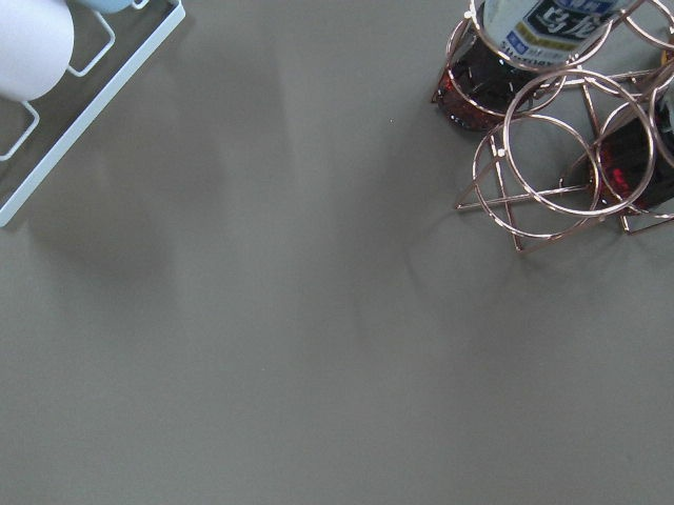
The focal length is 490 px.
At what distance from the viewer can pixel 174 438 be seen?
0.356m

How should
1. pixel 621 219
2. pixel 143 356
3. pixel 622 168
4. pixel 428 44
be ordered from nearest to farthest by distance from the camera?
pixel 622 168 → pixel 143 356 → pixel 621 219 → pixel 428 44

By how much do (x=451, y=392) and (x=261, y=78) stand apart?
0.295 m

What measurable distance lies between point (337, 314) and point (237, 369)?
0.280ft

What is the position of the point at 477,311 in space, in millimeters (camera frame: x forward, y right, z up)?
(375, 107, -43)

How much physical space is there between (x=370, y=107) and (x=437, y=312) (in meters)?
0.177

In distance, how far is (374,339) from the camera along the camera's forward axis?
14.59 inches

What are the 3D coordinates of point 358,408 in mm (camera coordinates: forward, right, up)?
(361, 15, -113)

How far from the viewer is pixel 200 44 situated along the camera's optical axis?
41.6cm

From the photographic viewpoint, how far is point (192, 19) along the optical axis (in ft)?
1.378

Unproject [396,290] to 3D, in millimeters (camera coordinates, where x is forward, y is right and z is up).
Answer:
(378, 45, -27)

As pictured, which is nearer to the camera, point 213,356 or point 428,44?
point 213,356

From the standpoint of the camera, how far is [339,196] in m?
0.391

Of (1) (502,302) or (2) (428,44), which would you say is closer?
(1) (502,302)

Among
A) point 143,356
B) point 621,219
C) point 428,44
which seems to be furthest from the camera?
point 428,44

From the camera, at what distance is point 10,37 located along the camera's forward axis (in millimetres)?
286

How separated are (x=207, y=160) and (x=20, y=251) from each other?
0.161 m

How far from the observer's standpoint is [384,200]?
391 mm

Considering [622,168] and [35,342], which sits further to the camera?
[35,342]

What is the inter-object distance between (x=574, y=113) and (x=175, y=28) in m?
0.345

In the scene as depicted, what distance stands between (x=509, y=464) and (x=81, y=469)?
0.308 meters

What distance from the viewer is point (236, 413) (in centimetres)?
35.9

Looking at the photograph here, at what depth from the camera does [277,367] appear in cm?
36.6
